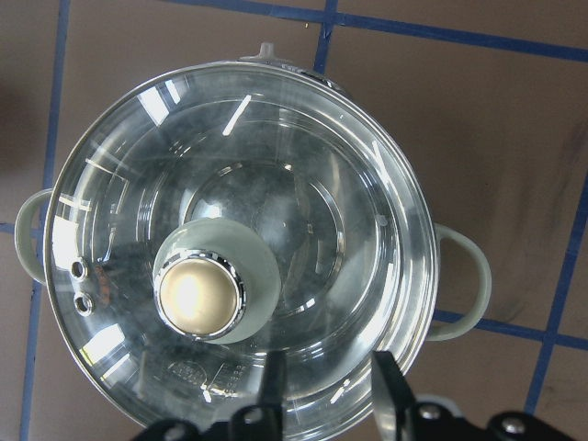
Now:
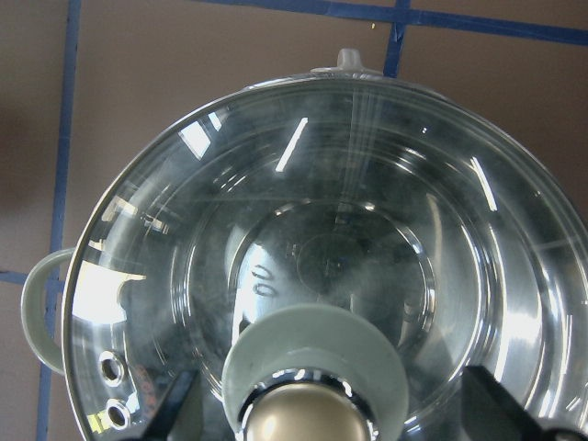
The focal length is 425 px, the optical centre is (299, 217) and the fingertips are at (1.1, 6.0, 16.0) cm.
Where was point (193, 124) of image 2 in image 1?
[149, 90]
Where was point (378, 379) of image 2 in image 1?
[258, 269]
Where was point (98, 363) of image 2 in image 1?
[70, 265]
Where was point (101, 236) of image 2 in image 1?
[74, 177]
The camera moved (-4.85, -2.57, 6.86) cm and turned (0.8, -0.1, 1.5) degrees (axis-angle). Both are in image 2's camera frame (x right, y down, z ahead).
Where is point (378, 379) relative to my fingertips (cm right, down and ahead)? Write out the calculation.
Match in image 1: (258, 269)
Lens distortion: small
With the camera's turn undone = (258, 269) rotated by (-0.8, 0.1, -1.5) degrees = (260, 276)
Shift in x = 260 − 378 = -118 px
Pixels from centre = 260 − 299 = -39 px
Depth = (focal length × move right − pixels from centre × move ahead) / shift = (425 × (-4.85) − (-39) × 6.86) / (-118) = (-2061.25 − (-267.54)) / (-118) = -1793.71 / (-118) = 15.2 cm
Right of the camera = (x − centre x) × depth / focal length = (378 − 299) × 15.2 / 425 = 2.8 cm
Down from the camera = (y − centre y) × depth / focal length = (379 − 217) × 15.2 / 425 = 5.8 cm
Offset = (right, down, depth) − fingertips = (2.8, 5.8, 15.2) − (1.1, 6.0, 16.0) = (1.7, -0.2, -0.8) cm
Between the fingers? yes
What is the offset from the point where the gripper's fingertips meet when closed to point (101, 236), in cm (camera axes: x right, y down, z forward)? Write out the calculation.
Match in image 1: (74, 177)
Lens distortion: small
With the camera's turn undone = (74, 177) rotated by (-0.8, 0.1, -1.5) degrees = (74, 189)
Shift in y = 189 − 236 = -47 px
Pixels from centre = 189 − 217 = -28 px
Depth = (focal length × move down − pixels from centre × move ahead) / shift = (425 × (-2.57) − (-28) × 6.86) / (-47) = (-1092.25 − (-192.08)) / (-47) = -900.17 / (-47) = 19.2 cm
Right of the camera = (x − centre x) × depth / focal length = (101 − 299) × 19.2 / 425 = -8.9 cm
Down from the camera = (y − centre y) × depth / focal length = (236 − 217) × 19.2 / 425 = 0.9 cm
Offset = (right, down, depth) − fingertips = (-8.9, 0.9, 19.2) − (1.1, 6.0, 16.0) = (-10.0, -5.1, 3.2) cm
Between the fingers? no
